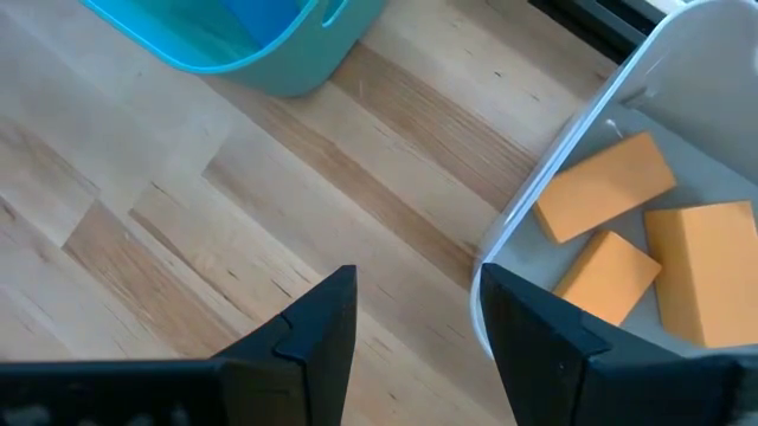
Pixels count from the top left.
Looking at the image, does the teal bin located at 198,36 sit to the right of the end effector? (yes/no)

no

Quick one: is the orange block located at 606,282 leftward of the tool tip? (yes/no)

no

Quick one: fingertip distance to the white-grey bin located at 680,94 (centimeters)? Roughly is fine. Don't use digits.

fifteen centimetres

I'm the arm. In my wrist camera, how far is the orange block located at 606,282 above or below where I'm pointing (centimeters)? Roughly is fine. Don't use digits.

four centimetres down

